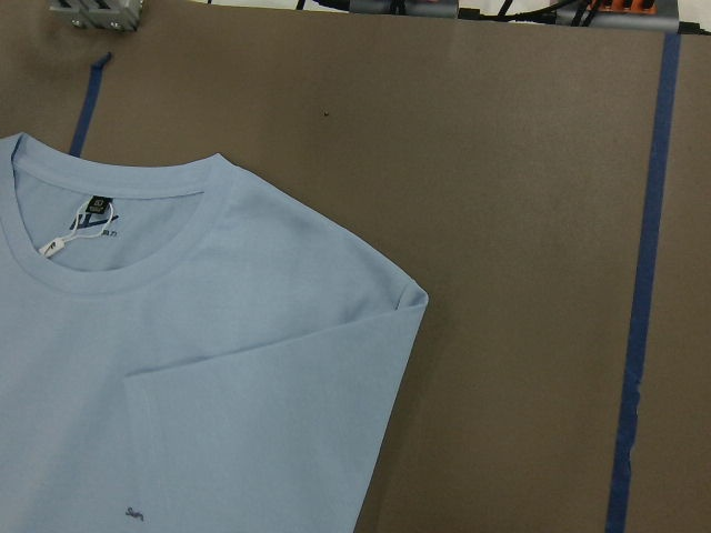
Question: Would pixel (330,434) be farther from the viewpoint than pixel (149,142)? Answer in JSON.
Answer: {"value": false}

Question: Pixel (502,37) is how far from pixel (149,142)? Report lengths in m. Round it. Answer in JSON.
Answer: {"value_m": 0.26}

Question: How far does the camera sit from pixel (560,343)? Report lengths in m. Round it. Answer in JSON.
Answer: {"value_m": 0.31}

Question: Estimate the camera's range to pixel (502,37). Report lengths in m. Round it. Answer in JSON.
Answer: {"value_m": 0.35}

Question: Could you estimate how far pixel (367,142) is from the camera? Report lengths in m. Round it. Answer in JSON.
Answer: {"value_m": 0.35}

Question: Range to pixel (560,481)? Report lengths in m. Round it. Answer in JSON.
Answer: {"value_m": 0.29}

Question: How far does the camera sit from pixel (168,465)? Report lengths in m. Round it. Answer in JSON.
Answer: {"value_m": 0.33}

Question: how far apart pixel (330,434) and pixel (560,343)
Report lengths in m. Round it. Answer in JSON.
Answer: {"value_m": 0.15}

